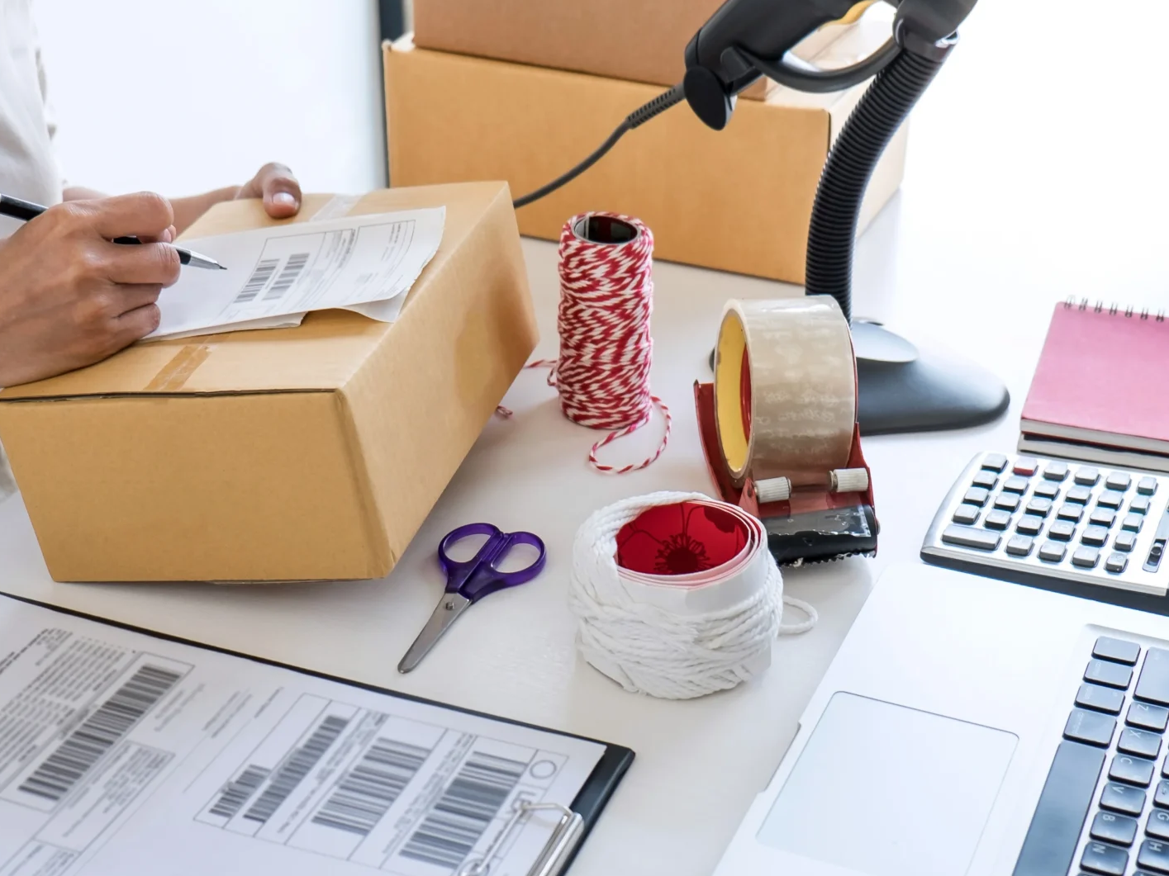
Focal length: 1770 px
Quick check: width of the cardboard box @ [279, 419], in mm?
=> 161 mm
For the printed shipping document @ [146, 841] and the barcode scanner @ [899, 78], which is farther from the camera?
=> the barcode scanner
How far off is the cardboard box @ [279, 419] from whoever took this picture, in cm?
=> 71.9 cm
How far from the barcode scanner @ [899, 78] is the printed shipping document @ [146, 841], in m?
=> 0.510 m
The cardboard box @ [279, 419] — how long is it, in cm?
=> 22.9 cm
